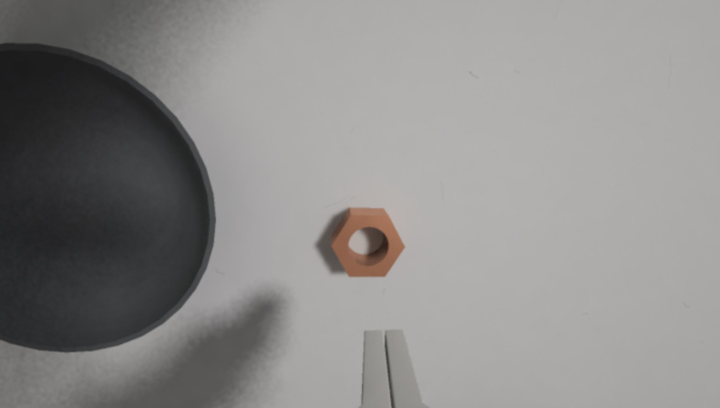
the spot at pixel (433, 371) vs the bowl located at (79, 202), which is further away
The spot at pixel (433, 371).
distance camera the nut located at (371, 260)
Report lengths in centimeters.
Close to 22.5cm.
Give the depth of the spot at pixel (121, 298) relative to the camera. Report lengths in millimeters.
About 210mm from the camera.
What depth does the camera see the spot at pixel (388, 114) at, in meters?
Approximately 0.220m.
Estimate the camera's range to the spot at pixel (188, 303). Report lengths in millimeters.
Estimated at 233mm.
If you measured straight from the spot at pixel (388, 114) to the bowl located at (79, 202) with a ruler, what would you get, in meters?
roughly 0.189m
